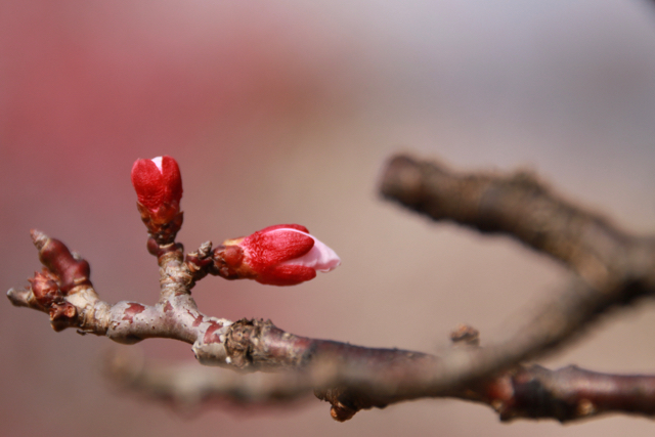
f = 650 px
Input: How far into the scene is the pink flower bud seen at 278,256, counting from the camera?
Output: around 69 mm
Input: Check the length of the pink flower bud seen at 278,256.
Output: around 12 mm
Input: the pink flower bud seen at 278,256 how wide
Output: around 6 mm
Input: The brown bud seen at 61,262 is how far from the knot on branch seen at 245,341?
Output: around 25 mm
